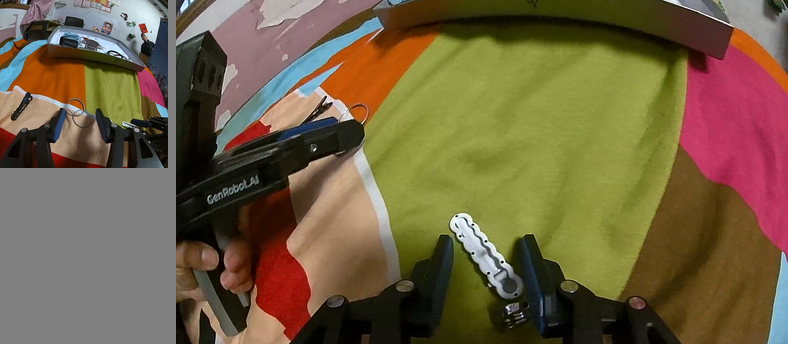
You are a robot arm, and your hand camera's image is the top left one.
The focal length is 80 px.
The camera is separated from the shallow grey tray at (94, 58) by 0.20 meters.
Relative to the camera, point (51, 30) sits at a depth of 0.93 meters.
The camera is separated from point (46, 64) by 0.17 meters.
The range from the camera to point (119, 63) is 0.22 meters.
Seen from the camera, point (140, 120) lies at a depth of 0.13 meters.
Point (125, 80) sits 0.23 meters from the camera.
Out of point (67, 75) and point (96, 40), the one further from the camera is point (96, 40).
